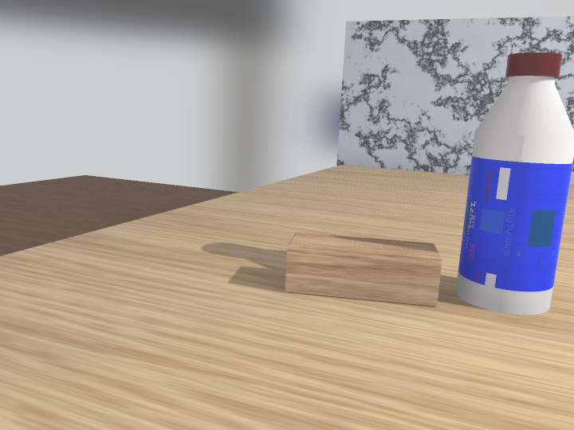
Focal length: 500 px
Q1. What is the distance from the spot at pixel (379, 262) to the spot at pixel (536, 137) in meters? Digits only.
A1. 0.116

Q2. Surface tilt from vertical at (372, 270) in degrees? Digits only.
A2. 0

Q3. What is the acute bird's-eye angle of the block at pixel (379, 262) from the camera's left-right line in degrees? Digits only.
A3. 9

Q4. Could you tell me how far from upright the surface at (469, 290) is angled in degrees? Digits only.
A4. 0

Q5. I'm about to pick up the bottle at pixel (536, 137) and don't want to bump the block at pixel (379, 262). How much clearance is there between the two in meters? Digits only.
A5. 0.017

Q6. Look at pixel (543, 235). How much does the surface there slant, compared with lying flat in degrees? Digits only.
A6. 90

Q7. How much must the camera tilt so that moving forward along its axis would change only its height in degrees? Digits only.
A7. 79

